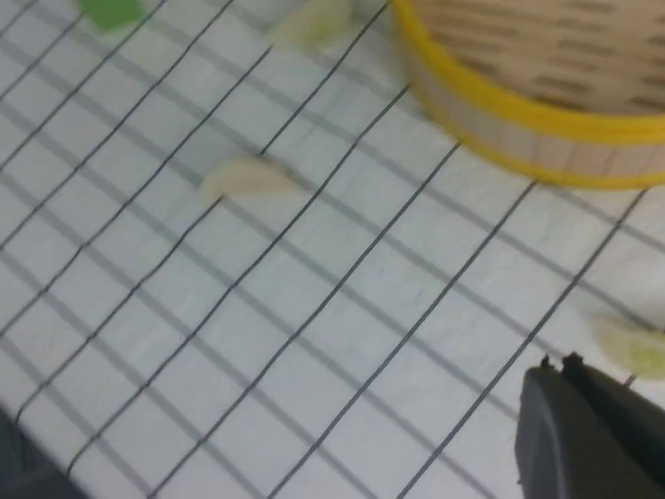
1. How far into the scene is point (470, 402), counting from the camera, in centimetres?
32.0 cm
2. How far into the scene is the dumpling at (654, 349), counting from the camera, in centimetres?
29.7 cm
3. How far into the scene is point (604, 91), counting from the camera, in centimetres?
34.1 cm
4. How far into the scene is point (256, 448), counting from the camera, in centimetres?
33.3 cm
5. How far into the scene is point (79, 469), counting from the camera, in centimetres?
34.8 cm
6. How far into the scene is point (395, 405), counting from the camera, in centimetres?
32.7 cm
